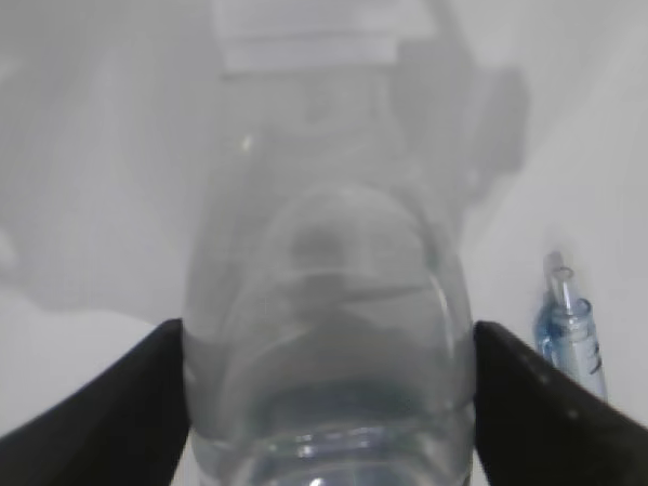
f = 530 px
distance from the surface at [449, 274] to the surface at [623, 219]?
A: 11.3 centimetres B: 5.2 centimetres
B: 5.2 centimetres
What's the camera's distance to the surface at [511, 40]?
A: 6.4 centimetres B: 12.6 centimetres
B: 12.6 centimetres
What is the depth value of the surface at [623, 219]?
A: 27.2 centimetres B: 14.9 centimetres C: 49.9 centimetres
B: 14.9 centimetres
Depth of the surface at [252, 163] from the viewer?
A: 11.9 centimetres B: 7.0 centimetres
A: 11.9 centimetres
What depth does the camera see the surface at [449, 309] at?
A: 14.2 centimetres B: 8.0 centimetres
A: 14.2 centimetres
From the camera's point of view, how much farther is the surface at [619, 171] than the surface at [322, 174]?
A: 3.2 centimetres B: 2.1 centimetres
B: 2.1 centimetres
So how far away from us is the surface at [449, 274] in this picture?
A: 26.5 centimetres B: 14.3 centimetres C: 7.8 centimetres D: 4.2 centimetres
B: 14.3 centimetres
